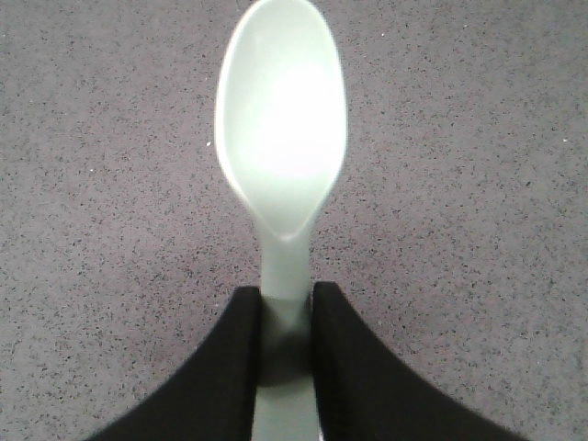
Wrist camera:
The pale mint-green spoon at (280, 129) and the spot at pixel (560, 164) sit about 42.1 cm from each other.
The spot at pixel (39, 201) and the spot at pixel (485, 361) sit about 41.4 cm from each other.
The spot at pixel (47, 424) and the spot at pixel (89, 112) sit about 28.3 cm from each other.
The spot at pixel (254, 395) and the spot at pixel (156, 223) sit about 33.7 cm from each other.
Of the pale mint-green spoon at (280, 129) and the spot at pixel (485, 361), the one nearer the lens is the pale mint-green spoon at (280, 129).
